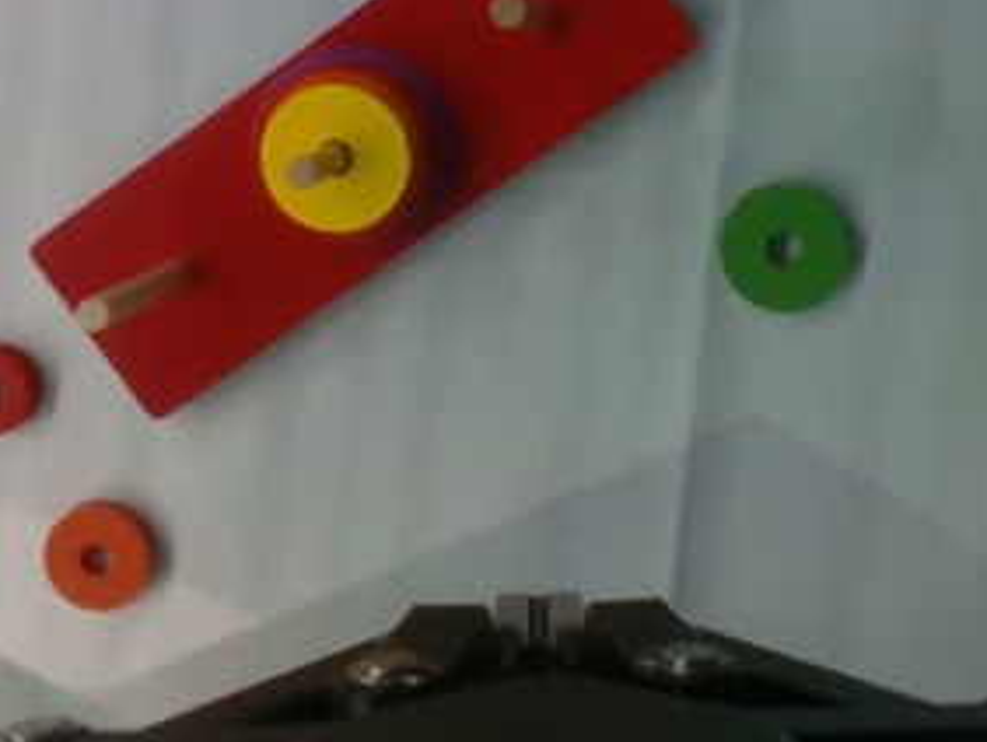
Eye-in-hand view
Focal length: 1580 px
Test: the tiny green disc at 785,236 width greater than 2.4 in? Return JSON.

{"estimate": false}

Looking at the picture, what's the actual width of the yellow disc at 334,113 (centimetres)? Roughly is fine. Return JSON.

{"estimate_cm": 4}

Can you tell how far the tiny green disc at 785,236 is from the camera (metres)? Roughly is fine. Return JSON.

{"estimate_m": 0.41}

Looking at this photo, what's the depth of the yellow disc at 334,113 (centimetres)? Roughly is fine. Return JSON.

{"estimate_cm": 38}

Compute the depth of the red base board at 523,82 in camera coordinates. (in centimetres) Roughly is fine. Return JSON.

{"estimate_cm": 41}

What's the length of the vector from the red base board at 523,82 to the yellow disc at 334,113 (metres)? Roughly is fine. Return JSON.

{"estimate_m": 0.05}

